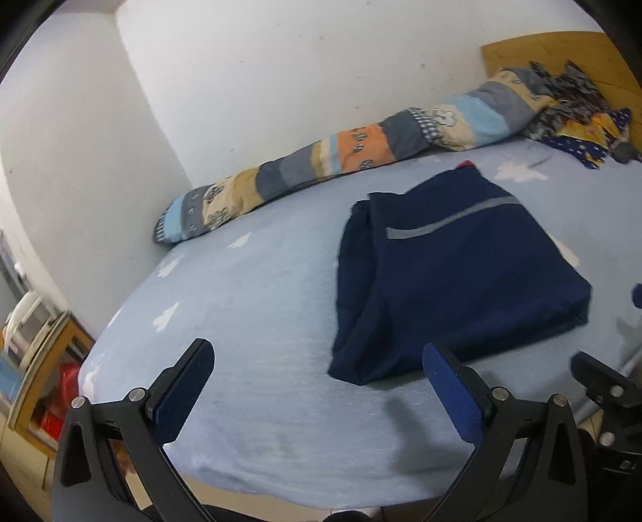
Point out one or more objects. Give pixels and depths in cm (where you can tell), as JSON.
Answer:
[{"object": "long striped bolster", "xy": [361, 153], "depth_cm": 70.1}, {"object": "wooden headboard", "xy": [550, 48]}, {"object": "white wall", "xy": [281, 72], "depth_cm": 95.2}, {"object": "wooden shelf", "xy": [52, 361]}, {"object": "folded navy garment", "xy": [462, 273], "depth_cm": 21.2}, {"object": "pale blue sheet", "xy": [261, 313], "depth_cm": 36.2}]

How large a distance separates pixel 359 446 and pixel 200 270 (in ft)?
1.959

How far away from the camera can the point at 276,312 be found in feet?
1.154

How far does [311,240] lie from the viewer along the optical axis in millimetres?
481

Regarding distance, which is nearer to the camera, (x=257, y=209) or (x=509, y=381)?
(x=509, y=381)

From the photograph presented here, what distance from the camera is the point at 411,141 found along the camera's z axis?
63.0cm

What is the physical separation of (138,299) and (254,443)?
2.426 feet

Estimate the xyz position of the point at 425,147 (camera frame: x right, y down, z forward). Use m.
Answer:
(0.319, -0.363, 0.630)

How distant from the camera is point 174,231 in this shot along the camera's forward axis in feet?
3.049

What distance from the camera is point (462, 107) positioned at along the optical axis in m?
0.586

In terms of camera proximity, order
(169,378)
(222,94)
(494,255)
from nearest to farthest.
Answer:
1. (169,378)
2. (494,255)
3. (222,94)

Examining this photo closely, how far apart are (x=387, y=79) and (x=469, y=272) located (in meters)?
1.220

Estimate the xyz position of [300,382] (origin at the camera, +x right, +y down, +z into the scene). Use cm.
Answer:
(-2.0, 12.2, 24.4)

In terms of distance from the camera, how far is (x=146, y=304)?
61.5cm

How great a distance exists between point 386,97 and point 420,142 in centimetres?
62.7

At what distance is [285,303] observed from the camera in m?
0.358

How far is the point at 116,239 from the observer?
0.780m

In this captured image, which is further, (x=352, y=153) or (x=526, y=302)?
(x=352, y=153)
